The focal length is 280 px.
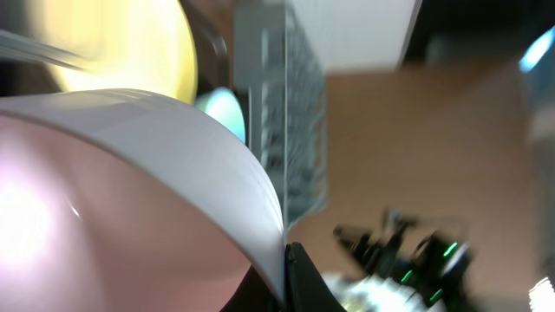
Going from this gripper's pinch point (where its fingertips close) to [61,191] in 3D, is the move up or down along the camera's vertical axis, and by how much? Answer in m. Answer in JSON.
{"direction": "up", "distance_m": 0.019}

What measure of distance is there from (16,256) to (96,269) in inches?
1.20

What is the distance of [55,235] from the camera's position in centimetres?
11.9

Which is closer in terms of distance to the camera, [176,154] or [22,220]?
[176,154]

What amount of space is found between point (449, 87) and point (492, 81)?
5.26 inches

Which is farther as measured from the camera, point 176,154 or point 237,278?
point 237,278

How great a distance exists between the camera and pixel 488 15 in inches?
31.76

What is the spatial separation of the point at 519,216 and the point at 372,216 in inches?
18.63

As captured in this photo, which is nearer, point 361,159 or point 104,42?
point 104,42

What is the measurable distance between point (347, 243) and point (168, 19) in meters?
0.435

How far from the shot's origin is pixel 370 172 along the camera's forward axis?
42.05 inches

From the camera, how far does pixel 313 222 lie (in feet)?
3.680

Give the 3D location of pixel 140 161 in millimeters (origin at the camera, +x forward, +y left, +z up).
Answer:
(58, 29, -1)

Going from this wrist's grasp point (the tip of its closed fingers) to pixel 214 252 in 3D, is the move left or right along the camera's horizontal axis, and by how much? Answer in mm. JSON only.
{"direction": "left", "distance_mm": 31}

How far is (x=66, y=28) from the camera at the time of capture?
0.721 ft

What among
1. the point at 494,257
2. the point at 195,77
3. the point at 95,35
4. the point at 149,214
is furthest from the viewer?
the point at 494,257

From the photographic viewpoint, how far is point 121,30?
0.889 ft

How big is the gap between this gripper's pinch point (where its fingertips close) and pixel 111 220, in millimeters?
90

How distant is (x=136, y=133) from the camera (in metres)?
0.066

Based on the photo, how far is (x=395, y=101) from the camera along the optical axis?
41.32 inches

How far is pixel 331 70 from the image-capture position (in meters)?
1.117

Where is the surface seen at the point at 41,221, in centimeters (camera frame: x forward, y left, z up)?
(11.5, 9.8, -2.7)

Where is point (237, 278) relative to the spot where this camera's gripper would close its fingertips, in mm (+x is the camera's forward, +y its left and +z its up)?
(38, 19, -24)

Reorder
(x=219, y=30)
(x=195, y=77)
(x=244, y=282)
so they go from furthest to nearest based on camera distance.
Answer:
1. (x=219, y=30)
2. (x=195, y=77)
3. (x=244, y=282)

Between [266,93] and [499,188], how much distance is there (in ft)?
3.047

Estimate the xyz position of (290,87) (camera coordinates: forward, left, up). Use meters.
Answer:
(0.538, -0.019, 0.133)

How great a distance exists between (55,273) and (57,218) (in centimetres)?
2.3
